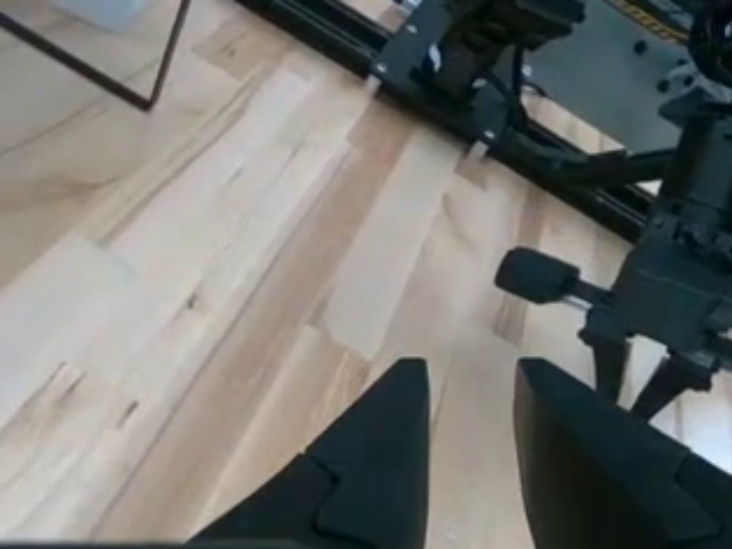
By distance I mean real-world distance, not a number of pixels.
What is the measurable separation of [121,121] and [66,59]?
62mm

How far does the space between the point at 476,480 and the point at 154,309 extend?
0.630 ft

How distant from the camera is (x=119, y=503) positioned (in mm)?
314

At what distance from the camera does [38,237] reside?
388mm

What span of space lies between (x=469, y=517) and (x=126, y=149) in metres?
0.29

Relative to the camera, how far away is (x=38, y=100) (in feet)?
1.50

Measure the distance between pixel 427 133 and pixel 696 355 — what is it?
1.063 feet

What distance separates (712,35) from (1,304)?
0.38 metres

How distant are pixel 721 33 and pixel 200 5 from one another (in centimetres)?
41.0

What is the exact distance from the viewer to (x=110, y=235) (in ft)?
1.34

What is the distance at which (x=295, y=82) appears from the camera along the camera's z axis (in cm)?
60.2

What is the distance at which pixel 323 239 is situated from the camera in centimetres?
48.5

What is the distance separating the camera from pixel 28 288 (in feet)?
1.20

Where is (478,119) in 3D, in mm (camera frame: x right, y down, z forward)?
(98, -135, 645)

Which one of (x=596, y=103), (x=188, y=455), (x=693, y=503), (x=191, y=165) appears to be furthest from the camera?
(x=596, y=103)

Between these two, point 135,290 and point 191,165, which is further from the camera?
point 191,165

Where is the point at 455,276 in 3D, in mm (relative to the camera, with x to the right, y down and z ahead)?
(62, 1, 520)

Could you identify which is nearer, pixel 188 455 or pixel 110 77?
pixel 188 455

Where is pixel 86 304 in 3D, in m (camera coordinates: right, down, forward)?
(-0.135, 0.015, 0.373)

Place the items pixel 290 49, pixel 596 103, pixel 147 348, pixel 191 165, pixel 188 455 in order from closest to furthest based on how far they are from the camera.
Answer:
pixel 188 455 → pixel 147 348 → pixel 191 165 → pixel 290 49 → pixel 596 103

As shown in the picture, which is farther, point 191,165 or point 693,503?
point 191,165

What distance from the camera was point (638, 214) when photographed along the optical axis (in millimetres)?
671

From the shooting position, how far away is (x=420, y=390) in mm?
95
